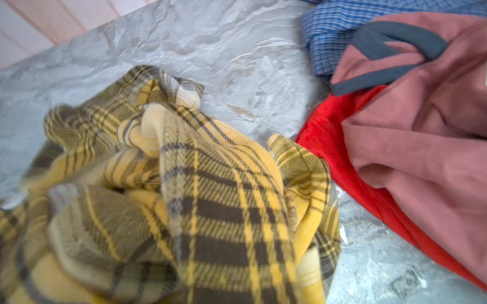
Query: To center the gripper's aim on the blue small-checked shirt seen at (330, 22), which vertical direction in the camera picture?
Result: Nudge it up.
